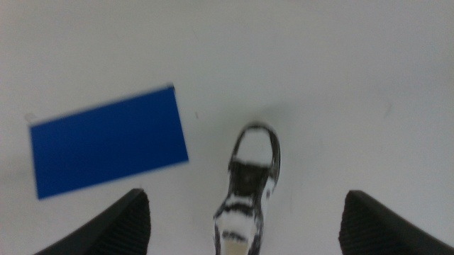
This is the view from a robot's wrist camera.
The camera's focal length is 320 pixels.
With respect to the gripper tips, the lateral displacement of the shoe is 14 millimetres right.
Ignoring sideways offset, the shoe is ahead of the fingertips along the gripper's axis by 156 millimetres.
